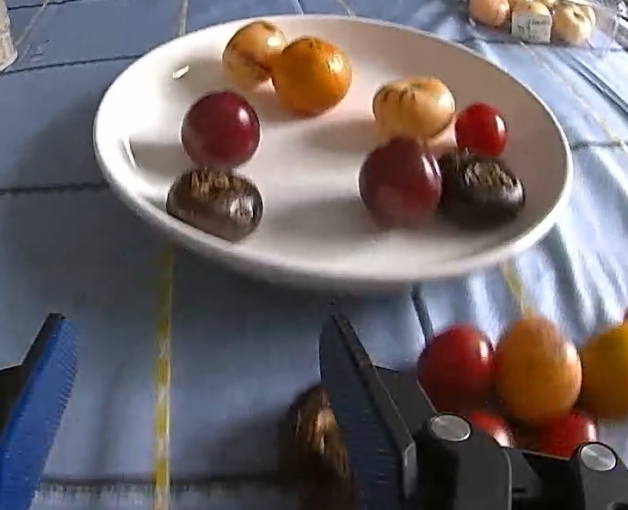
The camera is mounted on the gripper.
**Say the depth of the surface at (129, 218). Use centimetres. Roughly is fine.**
25 centimetres

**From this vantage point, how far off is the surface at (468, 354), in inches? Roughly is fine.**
7 inches

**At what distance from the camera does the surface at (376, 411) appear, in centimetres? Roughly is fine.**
9 centimetres

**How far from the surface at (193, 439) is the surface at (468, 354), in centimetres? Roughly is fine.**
10 centimetres

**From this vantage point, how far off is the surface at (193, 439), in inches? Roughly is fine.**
7 inches

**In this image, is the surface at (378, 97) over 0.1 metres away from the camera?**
Yes

